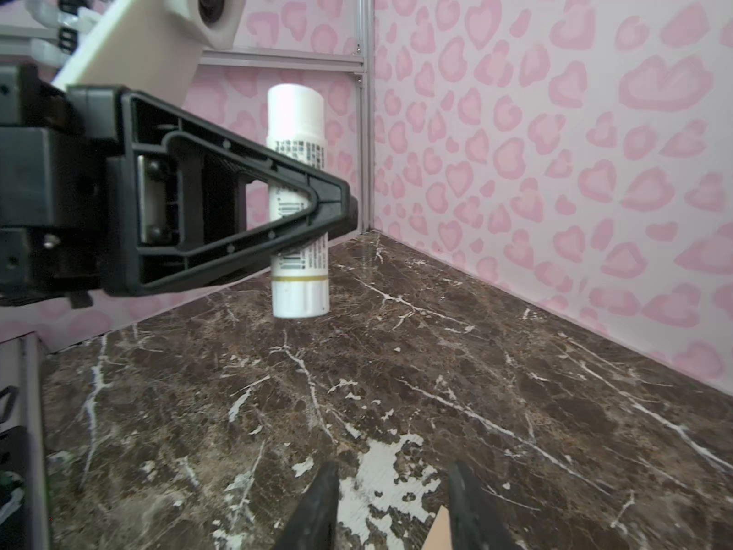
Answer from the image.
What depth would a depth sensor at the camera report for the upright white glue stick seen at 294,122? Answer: 12.9 cm
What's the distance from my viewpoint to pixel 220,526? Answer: 31.8 cm
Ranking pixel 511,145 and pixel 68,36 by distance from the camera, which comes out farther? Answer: Pixel 511,145
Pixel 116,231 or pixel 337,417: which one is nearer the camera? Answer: Pixel 116,231
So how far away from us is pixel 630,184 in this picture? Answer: 45.8 cm
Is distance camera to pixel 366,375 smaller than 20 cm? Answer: Nope
